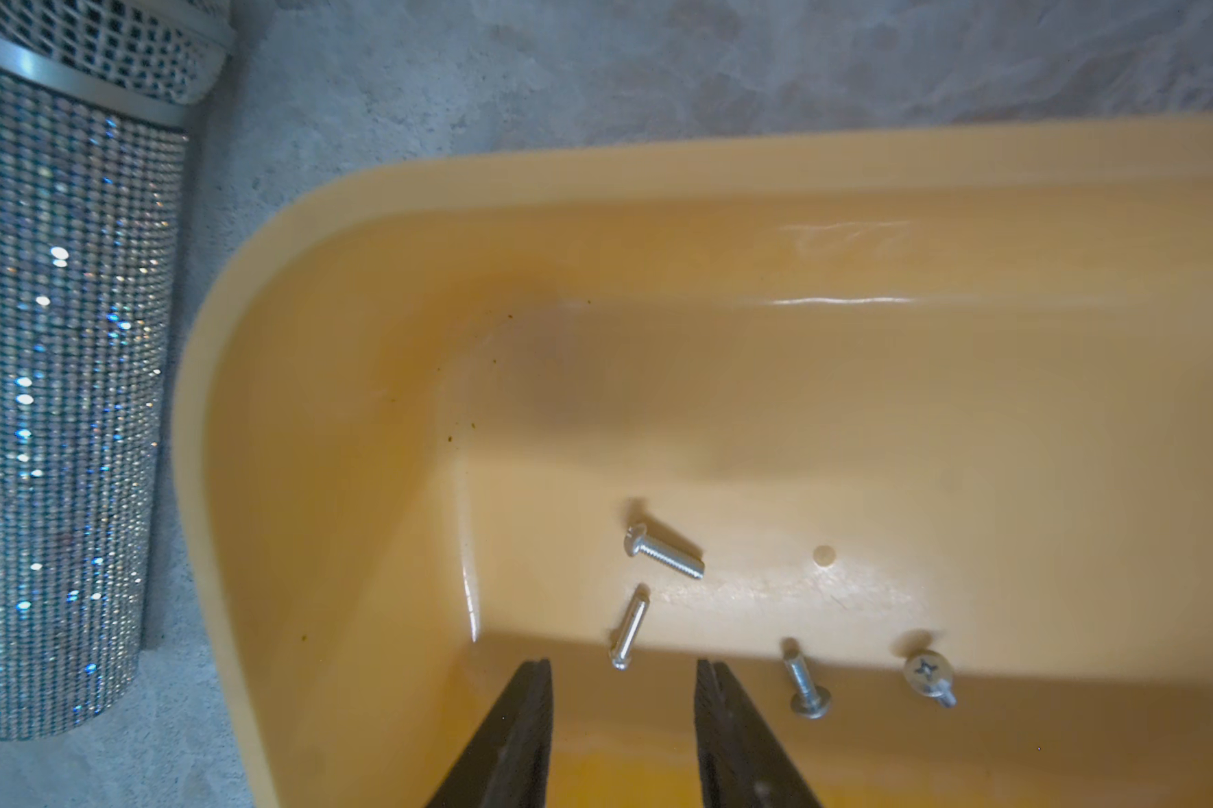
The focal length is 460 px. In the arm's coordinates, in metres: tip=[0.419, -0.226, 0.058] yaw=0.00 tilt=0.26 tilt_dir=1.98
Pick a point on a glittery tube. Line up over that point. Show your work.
Glittery tube: at (83, 169)
Where the gripper would land: (641, 567)
Offset right in the image ~ -0.114 m
Offset up in the image ~ 0.097 m
Image right, in the arm's axes = (cos(yaw), sin(yaw)) = (cos(0.00), sin(0.00)) = (1.000, 0.000)
Image up, in the arm's axes = (-sin(yaw), cos(yaw)) = (0.000, 1.000)
Move = offset right * image right + offset up * image up = -0.114 * (1.000, 0.000) + 0.097 * (0.000, 1.000) = (-0.114, 0.097) m
Target = tip + move = (0.419, -0.226) + (-0.114, 0.097) = (0.305, -0.129) m
Length of the move = sqrt((-0.114)**2 + 0.097**2) = 0.150 m
Lined up before the move (within 0.02 m)? 0.150 >= 0.02, so no
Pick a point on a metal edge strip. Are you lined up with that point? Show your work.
Metal edge strip: at (102, 95)
Where the gripper would land: (641, 567)
Offset right in the image ~ -0.105 m
Offset up in the image ~ 0.109 m
Image right, in the arm's axes = (cos(yaw), sin(yaw)) = (cos(0.00), sin(0.00)) = (1.000, 0.000)
Image up, in the arm's axes = (-sin(yaw), cos(yaw)) = (0.000, 1.000)
Move = offset right * image right + offset up * image up = -0.105 * (1.000, 0.000) + 0.109 * (0.000, 1.000) = (-0.105, 0.109) m
Target = tip + move = (0.419, -0.226) + (-0.105, 0.109) = (0.314, -0.117) m
Length of the move = sqrt((-0.105)**2 + 0.109**2) = 0.151 m
Lined up (within 0.02 m)? 0.151 >= 0.02, so no
